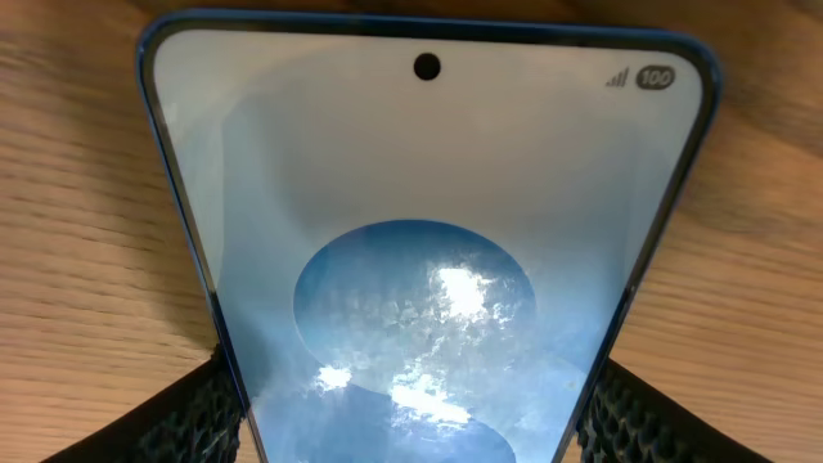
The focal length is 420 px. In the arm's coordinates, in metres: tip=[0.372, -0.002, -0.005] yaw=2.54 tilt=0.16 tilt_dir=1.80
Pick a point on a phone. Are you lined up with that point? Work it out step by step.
Phone: pixel (427, 166)
Going straight down, the gripper lands at: (410, 379)
Gap right in the picture ≈ 0.001 m
Gap up in the picture ≈ 0.054 m
Picture right, in the arm's axes = (cos(yaw), sin(yaw)) = (cos(2.54), sin(2.54)) = (-0.824, 0.566)
Picture up, in the arm's axes = (-sin(yaw), cos(yaw)) = (-0.566, -0.824)
Move = gap right × picture right + gap up × picture up = 0.001 × (-0.824, 0.566) + 0.054 × (-0.566, -0.824) = (-0.031, -0.044) m
Target = tip + move = (0.372, -0.002) + (-0.031, -0.044) = (0.341, -0.046) m
Distance to move = √((-0.031)² + (-0.044)²) = 0.054 m
Lined up (within 0.02 m)? 0.054 ≥ 0.02, so no
